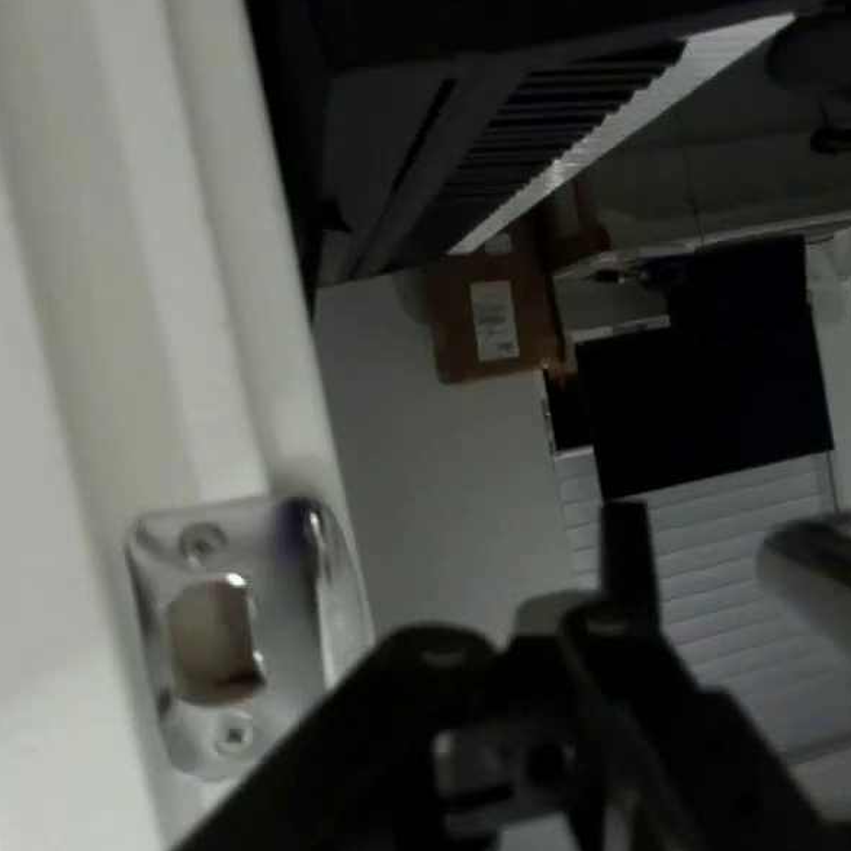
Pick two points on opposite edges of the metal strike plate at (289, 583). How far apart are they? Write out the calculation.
Physical size ≈ 3.5 cm
Opposite edges: (143, 655), (325, 628)
Apparent size = sqrt((325 - 143)^2 + (655 - 628)^2) = 184 px
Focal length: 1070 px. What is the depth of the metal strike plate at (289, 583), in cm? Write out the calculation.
Depth = focal length * physical size / apparent size = 1070 * 3.5 / 184 = 20.4 cm
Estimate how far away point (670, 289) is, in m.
3.190
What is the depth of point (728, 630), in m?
3.535
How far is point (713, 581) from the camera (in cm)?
352.6
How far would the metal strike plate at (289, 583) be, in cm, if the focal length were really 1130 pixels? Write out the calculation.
Depth = focal length * physical size / apparent size = 1130 * 3.5 / 184 = 21.5 cm
